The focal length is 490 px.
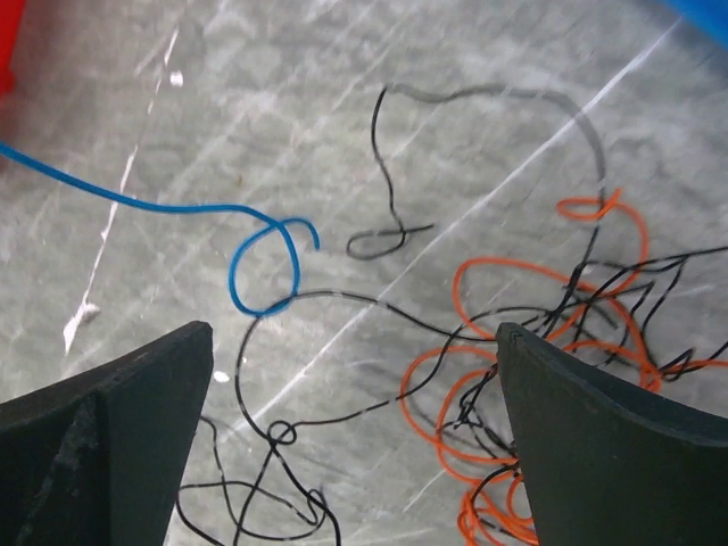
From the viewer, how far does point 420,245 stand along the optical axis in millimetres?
213

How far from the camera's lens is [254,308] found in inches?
9.17

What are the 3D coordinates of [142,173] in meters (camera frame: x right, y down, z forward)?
(-0.108, -0.048, 0.240)

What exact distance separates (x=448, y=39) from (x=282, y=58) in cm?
7.3

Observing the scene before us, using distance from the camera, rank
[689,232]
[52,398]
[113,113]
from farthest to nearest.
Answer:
[113,113] → [689,232] → [52,398]

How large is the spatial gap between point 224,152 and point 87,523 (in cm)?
17.8

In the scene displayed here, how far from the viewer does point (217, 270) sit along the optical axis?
0.236 m

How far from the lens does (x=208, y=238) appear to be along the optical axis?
23.5 cm

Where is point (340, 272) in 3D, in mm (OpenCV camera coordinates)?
(-10, 0, 222)

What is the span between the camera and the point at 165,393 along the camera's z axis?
11.2 centimetres

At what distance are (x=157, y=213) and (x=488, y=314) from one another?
0.163m

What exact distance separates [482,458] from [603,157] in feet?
0.444

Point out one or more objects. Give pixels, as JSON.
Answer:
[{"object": "orange-red wires", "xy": [460, 283]}, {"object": "black wires", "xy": [403, 231]}]

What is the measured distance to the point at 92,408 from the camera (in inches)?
3.32

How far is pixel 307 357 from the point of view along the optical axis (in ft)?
0.751

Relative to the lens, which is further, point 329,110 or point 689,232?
point 329,110

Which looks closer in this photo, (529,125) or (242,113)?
(529,125)

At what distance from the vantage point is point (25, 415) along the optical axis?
0.256 ft
